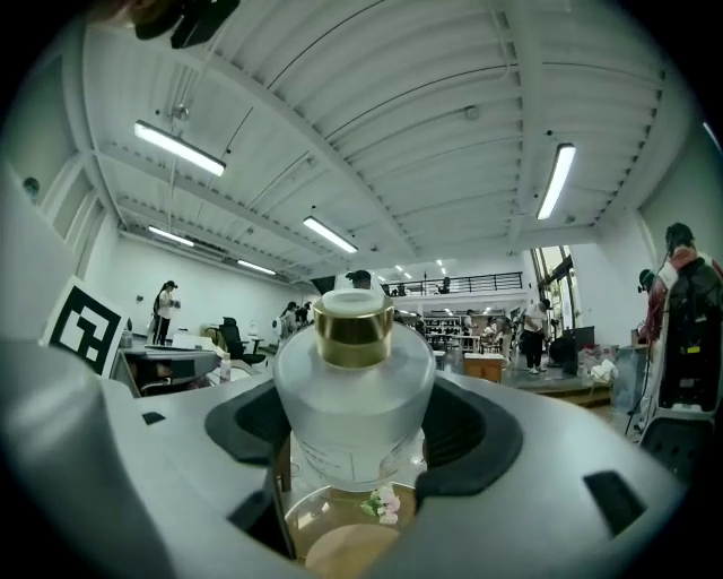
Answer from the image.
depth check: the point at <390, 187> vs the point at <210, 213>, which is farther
point at <210, 213>
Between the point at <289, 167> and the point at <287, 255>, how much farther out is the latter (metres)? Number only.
2.34
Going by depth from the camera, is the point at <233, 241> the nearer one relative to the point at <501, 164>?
No.
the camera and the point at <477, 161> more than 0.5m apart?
Yes.
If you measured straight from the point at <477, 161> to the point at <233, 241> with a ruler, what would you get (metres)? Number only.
4.46
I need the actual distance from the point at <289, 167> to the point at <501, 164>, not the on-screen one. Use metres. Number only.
2.23
